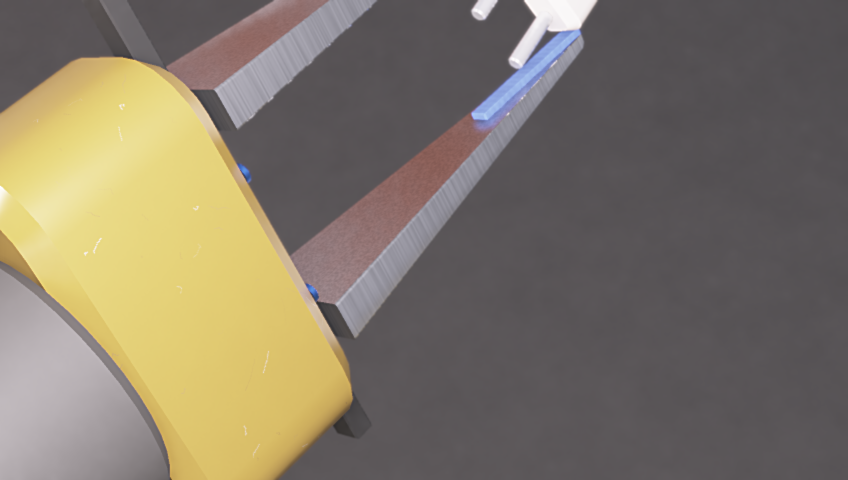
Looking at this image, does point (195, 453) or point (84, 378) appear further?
point (195, 453)

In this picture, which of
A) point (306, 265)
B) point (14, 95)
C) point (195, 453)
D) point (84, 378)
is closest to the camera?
point (84, 378)

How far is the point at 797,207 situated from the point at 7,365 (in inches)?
59.31

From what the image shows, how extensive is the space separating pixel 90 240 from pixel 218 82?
0.051 metres

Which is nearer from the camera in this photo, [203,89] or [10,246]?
[10,246]

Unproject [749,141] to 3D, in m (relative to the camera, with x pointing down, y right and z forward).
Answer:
(-0.114, 0.377, 1.782)

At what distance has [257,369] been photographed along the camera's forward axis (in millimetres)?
341

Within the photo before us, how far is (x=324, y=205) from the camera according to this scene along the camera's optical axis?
1.761 metres

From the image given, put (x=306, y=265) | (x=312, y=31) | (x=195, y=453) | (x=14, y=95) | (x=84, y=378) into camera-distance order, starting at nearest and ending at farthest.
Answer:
(x=84, y=378), (x=195, y=453), (x=312, y=31), (x=306, y=265), (x=14, y=95)

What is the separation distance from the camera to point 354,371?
5.318 feet

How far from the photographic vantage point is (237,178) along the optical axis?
336 mm

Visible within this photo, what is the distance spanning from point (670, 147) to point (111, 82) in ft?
4.930

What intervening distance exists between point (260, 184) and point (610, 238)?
1.343ft

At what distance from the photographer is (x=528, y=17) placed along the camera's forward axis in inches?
75.86

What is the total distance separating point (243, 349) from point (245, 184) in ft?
0.119

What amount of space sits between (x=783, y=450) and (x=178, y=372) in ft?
4.223

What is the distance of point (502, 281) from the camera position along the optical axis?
1681 millimetres

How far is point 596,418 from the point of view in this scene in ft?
5.147

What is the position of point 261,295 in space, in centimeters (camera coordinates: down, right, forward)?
(1.2, -3.6, 34.0)

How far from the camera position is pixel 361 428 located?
0.391 meters

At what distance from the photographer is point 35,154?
0.311m

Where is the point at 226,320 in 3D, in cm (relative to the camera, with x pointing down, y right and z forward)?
(1.8, -4.3, 33.5)

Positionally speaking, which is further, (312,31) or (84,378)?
(312,31)
